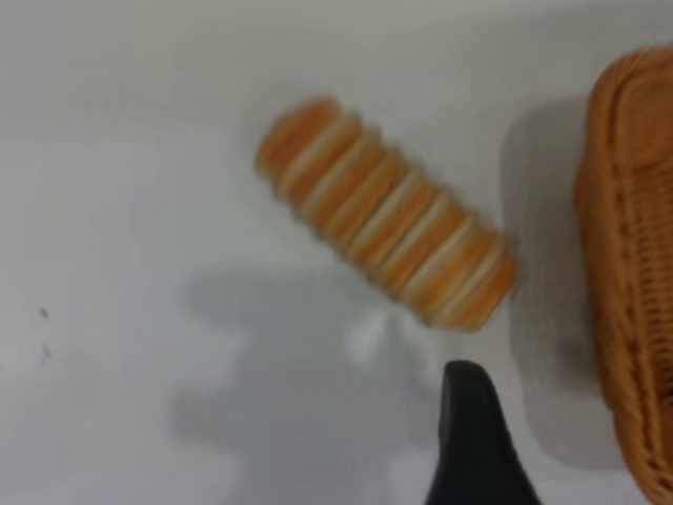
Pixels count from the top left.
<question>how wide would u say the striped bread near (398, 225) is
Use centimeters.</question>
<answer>Best guess: 5.4 cm.</answer>
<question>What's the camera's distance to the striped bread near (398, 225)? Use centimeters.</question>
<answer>It's 28.8 cm away.</answer>
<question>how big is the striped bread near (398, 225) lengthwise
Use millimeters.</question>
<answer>It measures roughly 131 mm.</answer>
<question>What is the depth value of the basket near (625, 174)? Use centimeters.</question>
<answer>Looks like 26.5 cm.</answer>
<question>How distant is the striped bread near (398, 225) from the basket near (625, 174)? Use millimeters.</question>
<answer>Roughly 95 mm.</answer>
